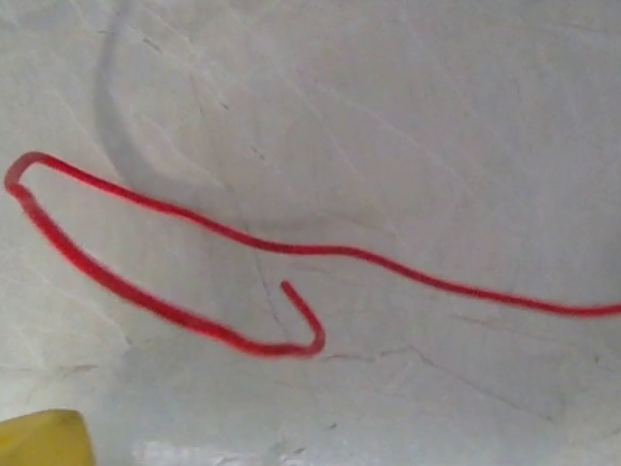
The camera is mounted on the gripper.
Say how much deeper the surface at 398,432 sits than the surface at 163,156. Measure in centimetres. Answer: 2.5 centimeters
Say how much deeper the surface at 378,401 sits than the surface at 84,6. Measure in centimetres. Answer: 3.2 centimeters
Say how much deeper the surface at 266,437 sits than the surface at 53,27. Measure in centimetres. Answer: 2.7 centimeters
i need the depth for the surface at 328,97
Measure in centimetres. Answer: 17.2 centimeters
